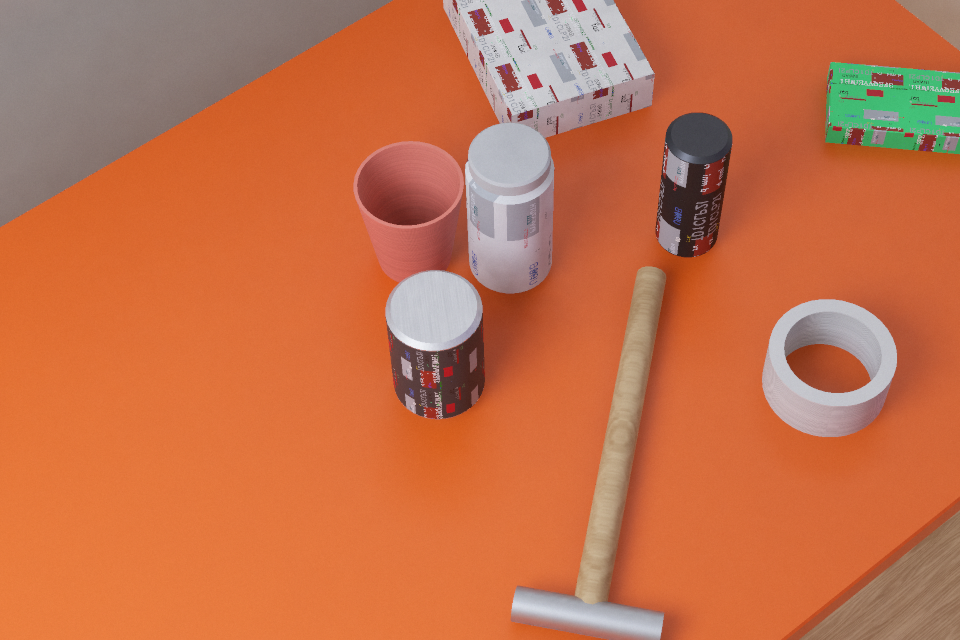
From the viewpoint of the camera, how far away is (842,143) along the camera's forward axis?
1534 mm

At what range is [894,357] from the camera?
1.356 metres

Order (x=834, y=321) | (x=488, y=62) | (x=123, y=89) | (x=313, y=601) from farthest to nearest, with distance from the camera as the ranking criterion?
(x=123, y=89)
(x=488, y=62)
(x=834, y=321)
(x=313, y=601)

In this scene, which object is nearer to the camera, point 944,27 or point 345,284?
point 345,284

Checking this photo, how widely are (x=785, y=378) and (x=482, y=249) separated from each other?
264 mm

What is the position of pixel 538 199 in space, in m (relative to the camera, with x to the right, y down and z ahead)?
(0.046, -0.094, 1.353)

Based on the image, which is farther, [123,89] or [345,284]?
[123,89]

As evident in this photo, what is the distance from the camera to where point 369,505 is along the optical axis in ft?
4.420

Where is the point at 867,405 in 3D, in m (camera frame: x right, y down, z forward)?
(0.300, 0.066, 1.343)

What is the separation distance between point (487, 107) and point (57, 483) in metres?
0.509

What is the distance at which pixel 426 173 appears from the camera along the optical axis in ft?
4.730

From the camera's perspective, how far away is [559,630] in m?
1.278

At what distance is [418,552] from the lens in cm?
132.4

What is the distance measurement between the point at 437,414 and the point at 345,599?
6.61 inches

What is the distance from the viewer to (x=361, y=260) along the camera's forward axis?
1.476m

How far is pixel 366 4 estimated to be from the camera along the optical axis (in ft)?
6.343

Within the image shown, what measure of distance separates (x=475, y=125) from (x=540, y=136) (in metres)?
0.208
